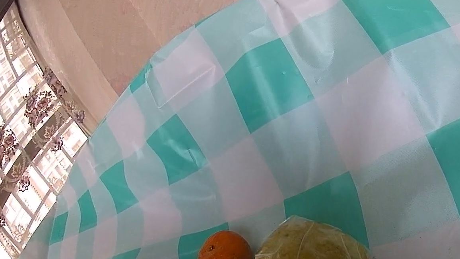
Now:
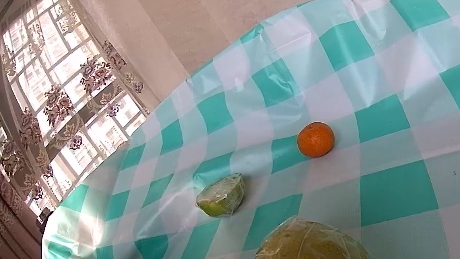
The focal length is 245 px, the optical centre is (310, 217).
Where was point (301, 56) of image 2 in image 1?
[203, 107]
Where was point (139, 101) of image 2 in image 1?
[84, 129]
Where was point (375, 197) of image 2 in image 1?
out of view
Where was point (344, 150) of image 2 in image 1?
out of view
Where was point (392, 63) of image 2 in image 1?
[343, 115]
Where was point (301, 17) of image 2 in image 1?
[201, 43]
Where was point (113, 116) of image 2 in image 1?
[58, 150]
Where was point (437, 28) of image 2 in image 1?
[426, 47]
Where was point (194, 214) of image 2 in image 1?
out of view
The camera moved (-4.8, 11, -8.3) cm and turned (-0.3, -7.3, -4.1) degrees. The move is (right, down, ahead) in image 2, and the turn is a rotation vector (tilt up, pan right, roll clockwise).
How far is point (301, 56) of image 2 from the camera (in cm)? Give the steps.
In image 1: (203, 107)
Lens distortion: too large to triangulate
Depth by eye ≈ 26.6 cm
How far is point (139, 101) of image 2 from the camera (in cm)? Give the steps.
In image 1: (84, 129)
Lens distortion: too large to triangulate
Depth by eye ≈ 86.2 cm
